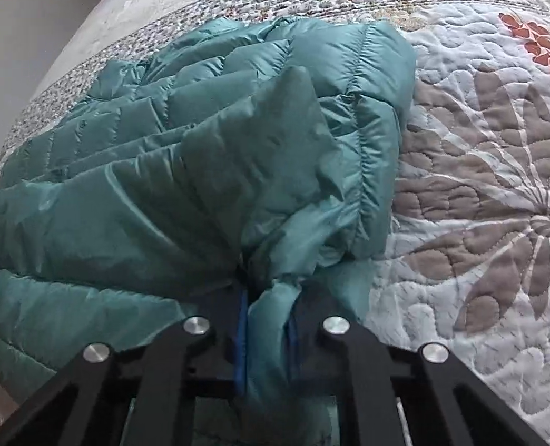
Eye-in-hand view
larger camera distance the surface at (205,190) or the surface at (5,85) ... the surface at (5,85)
the surface at (135,322) depth from viewpoint ... 129 mm
Euclidean distance the surface at (344,233) to the surface at (539,206) ... 123 mm
depth to the surface at (97,176) ... 149 mm
d(the surface at (205,190), the surface at (95,94)) ... 314 mm
